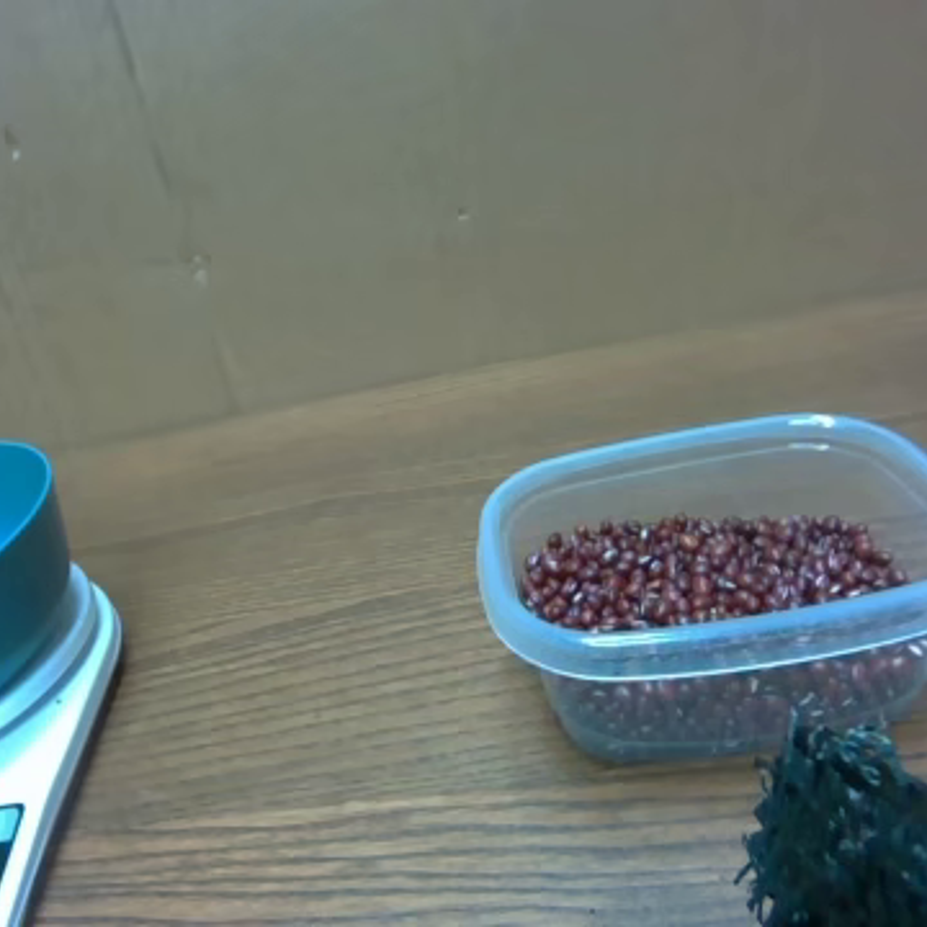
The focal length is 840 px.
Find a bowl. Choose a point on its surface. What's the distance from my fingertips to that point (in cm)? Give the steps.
Where the fingertips would meet: pixel (367, 766), depth ~ 9.5 cm
Bowl: pixel (665, 693), depth ~ 26.1 cm
Forward = object depth - fingertip depth = 26.1 - 9.5 = 16.6 cm
Right of the fingertips ~ 9.3 cm
Down from the fingertips ~ 3.9 cm
Distance = sqrt(forward**2 + right**2 + down**2) = sqrt(16.6**2 + 9.3**2 + 3.9**2) = 19.4 cm
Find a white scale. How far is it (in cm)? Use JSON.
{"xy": [24, 735], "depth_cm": 34.5}
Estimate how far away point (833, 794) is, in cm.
8.6
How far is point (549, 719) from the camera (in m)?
0.321
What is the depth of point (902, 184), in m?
0.551
